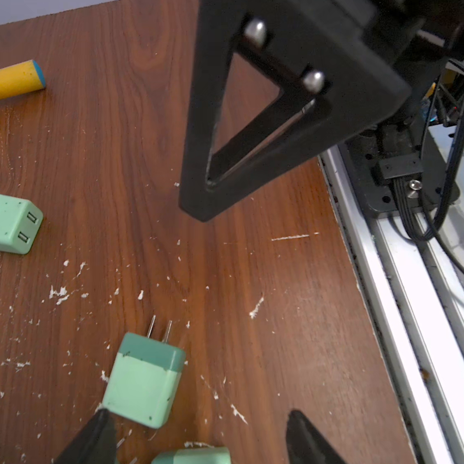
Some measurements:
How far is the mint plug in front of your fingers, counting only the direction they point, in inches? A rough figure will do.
2 inches.
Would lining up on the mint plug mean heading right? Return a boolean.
False
